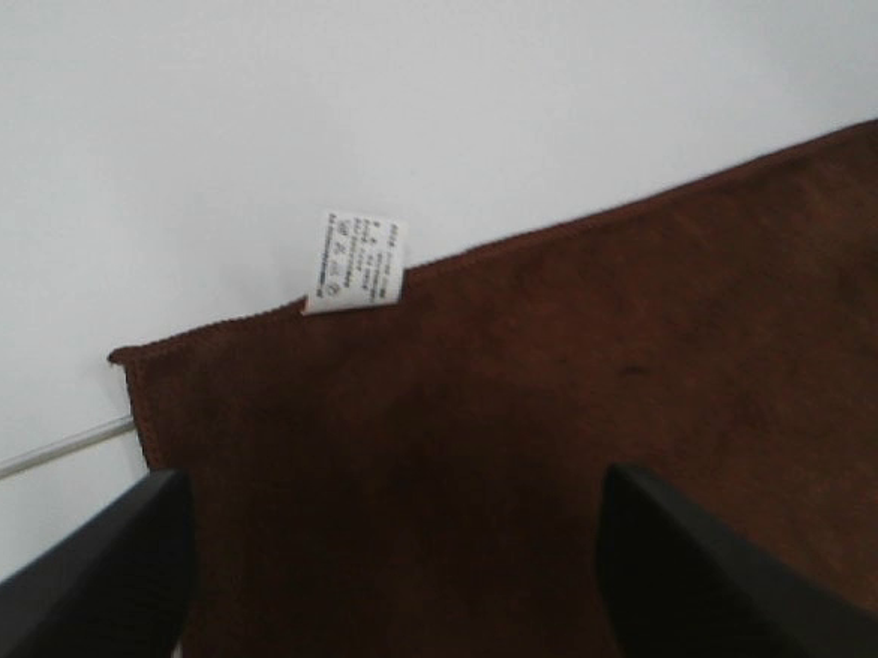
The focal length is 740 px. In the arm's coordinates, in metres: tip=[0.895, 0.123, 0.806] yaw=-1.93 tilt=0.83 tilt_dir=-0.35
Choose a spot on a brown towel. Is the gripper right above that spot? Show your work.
Brown towel: pixel (396, 463)
Spot straight below the gripper: (387, 594)
Gap right in the picture ≈ 0.002 m
Gap up in the picture ≈ 0.037 m
Picture right, in the arm's axes = (cos(yaw), sin(yaw)) = (cos(-1.93), sin(-1.93)) = (-0.352, -0.936)
Picture up, in the arm's axes = (-sin(yaw), cos(yaw)) = (0.936, -0.352)
Move = gap right × picture right + gap up × picture up = 0.002 × (-0.352, -0.936) + 0.037 × (0.936, -0.352) = (0.034, -0.015) m
Goal = tip + move = (0.895, 0.123) + (0.034, -0.015) = (0.929, 0.108) m
Length of the move = √(0.034² + (-0.015)²) = 0.037 m
Lined up (within 0.02 m)? 0.037 ≥ 0.02, so no
